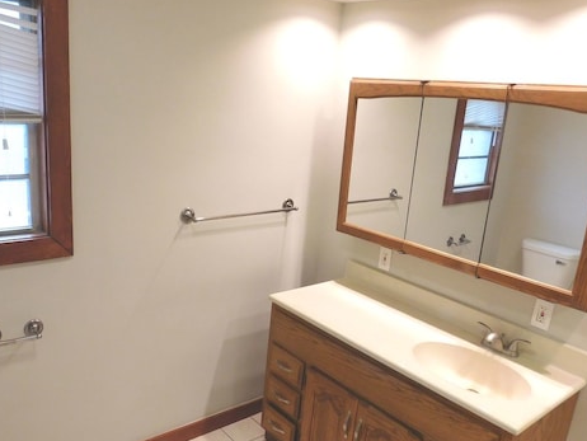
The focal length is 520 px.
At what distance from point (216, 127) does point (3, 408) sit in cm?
142

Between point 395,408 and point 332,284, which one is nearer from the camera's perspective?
point 395,408

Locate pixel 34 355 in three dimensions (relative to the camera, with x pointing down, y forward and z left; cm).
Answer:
(52, 193, 100)

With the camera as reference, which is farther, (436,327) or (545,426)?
(436,327)

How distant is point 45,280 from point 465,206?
5.46 feet

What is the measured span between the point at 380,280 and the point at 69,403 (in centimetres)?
149

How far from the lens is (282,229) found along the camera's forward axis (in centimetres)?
267

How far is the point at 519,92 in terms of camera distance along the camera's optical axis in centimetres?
191

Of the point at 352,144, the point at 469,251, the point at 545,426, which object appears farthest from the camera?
the point at 352,144

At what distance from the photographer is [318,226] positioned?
2.85 m

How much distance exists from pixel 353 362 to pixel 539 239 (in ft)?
2.65

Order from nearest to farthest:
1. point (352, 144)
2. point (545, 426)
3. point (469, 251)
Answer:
1. point (545, 426)
2. point (469, 251)
3. point (352, 144)

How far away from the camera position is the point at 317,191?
2769 mm

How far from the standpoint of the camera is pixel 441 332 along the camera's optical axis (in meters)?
2.15

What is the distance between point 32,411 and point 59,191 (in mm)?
891

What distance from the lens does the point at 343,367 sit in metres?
2.06

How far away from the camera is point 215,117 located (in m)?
2.27

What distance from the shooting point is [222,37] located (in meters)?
2.22

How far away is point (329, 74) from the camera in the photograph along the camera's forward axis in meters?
2.65

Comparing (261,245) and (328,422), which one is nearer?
(328,422)

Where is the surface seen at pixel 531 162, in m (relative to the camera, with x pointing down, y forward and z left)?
(-0.21, 1.94, -0.85)

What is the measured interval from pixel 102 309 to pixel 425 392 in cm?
129

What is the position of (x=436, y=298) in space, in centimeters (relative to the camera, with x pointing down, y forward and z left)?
(33, 227, -61)
